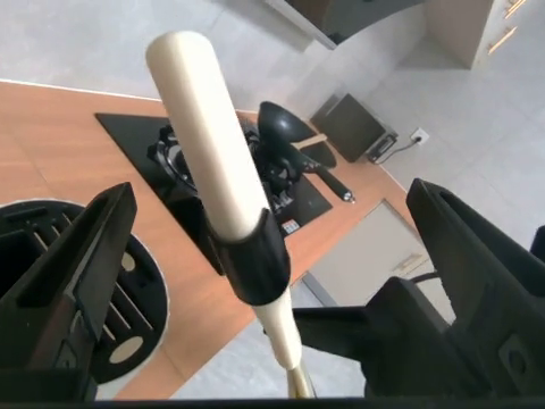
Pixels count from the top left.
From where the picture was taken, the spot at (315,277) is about 2.10 m away.
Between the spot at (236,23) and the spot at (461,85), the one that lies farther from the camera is the spot at (461,85).
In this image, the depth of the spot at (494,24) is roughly 1.39 m.
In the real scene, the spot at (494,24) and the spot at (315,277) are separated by 1.39 m, point to point.
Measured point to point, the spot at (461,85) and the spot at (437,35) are 0.27 m apart.
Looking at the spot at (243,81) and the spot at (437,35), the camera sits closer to the spot at (243,81).
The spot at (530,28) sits 1.73 m from the camera.
